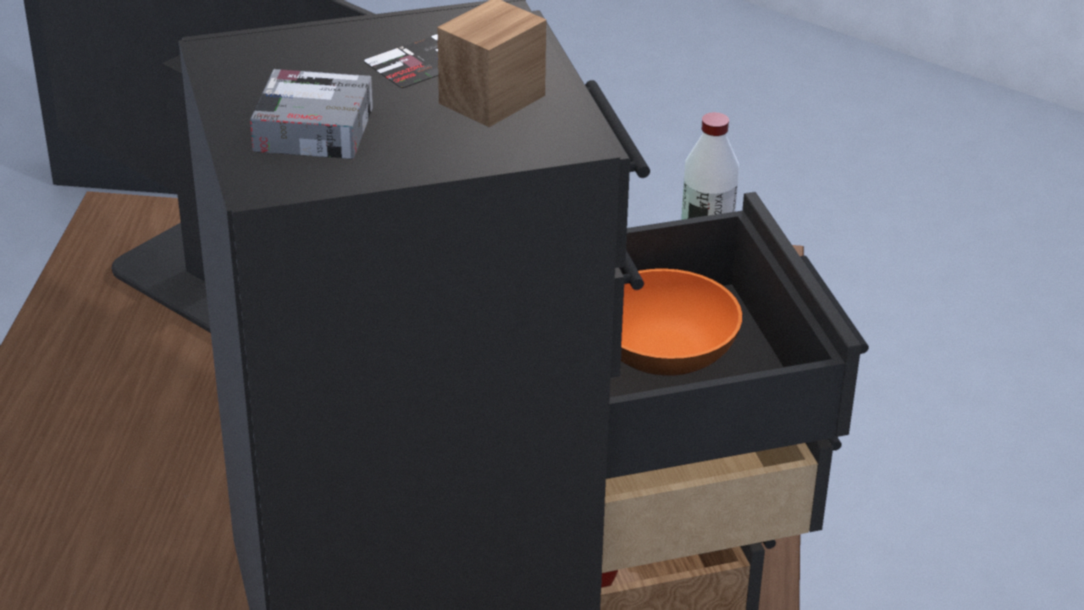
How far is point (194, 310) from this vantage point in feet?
7.08

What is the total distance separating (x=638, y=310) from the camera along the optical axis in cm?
178.3

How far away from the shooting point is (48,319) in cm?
215.7

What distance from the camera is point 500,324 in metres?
1.48

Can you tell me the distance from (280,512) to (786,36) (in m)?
3.21

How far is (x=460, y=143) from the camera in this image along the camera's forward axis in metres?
1.43

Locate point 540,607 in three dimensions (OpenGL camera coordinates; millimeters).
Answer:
(-1, -260, -1670)

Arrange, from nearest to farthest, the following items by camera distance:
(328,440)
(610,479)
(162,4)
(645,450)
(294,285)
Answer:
(294,285) → (328,440) → (645,450) → (610,479) → (162,4)

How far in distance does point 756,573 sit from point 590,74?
9.022ft

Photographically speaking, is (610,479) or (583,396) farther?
(610,479)

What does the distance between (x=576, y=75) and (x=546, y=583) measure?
0.44m

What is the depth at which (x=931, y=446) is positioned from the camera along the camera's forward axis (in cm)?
335.3

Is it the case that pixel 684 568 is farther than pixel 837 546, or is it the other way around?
pixel 837 546

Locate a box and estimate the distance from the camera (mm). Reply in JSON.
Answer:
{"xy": [312, 113], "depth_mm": 1409}

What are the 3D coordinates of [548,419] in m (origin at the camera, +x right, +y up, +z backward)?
(0.005, -0.092, -1.548)

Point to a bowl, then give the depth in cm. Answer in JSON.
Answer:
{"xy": [677, 323], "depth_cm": 178.2}

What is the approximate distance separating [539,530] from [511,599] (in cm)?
7.7

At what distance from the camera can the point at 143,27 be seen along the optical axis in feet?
6.89

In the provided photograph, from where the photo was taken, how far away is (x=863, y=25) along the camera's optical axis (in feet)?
14.79
